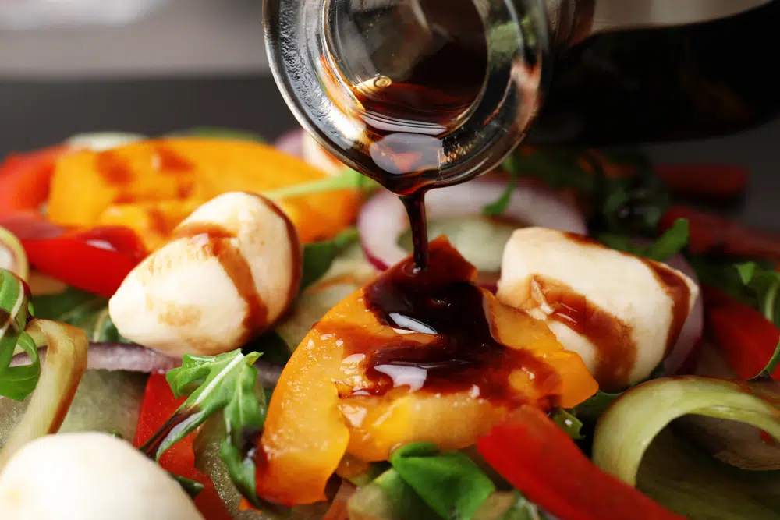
Comparing how far the green vegetable strip seen at x=325, y=185 and the red onion slice seen at x=144, y=362 are from the camera, the farther is the green vegetable strip.
Relative to the camera, the leafy green seen at x=213, y=398 sits at a depth of 5.0 in.
From the viewpoint of this photo, the mozzarella ball seen at x=598, y=301 is 5.4 in away.
In camera coordinates, the surface at x=444, y=129 has a depth of 5.3 in.
The estimated distance from the roasted orange pepper seen at x=401, y=412 to the surface at x=484, y=408 is 0.4 in.
